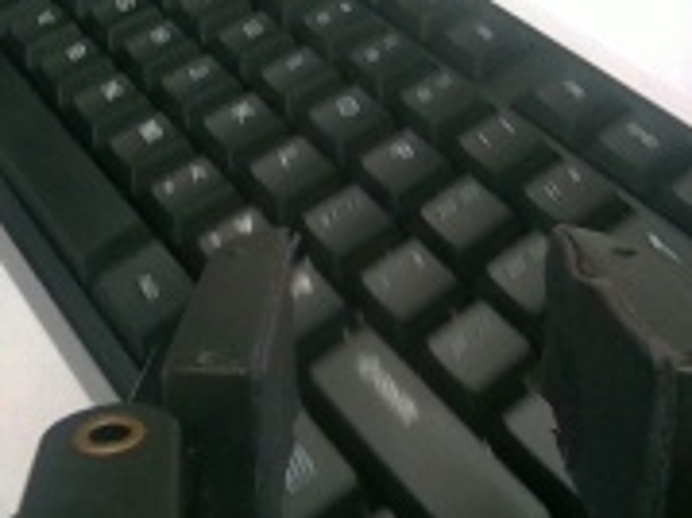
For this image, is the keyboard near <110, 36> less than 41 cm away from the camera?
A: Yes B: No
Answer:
A
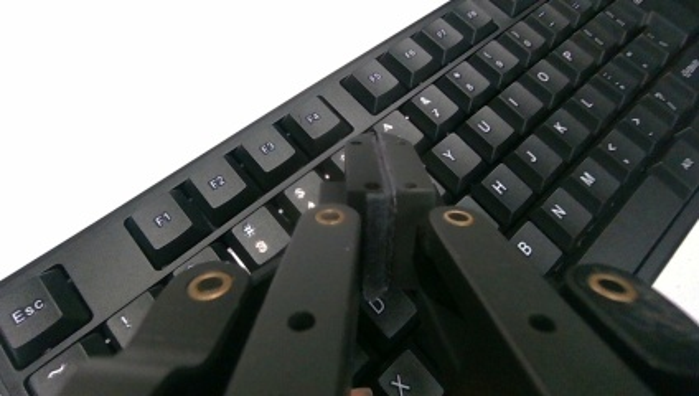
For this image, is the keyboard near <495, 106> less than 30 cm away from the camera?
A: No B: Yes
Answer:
B
